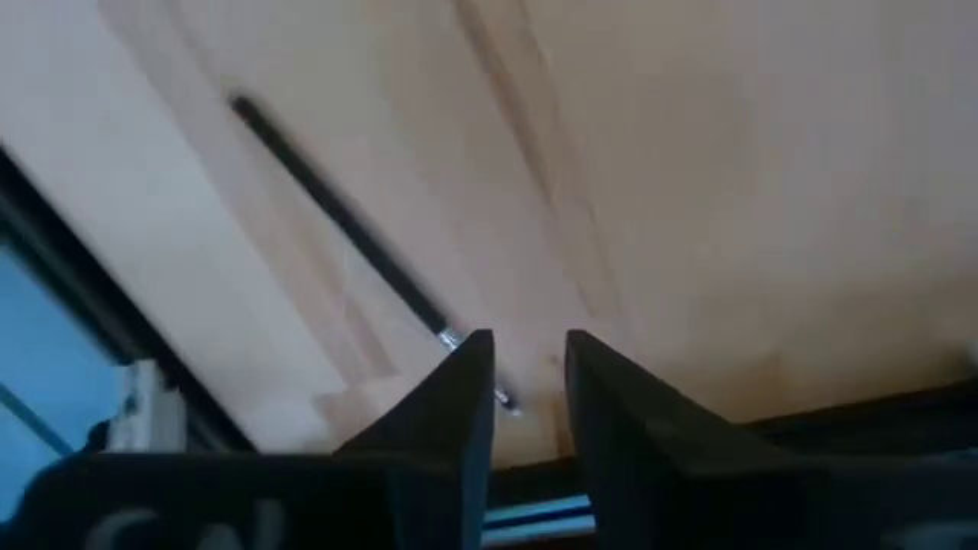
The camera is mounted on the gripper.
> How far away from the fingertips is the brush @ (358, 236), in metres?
0.099 m
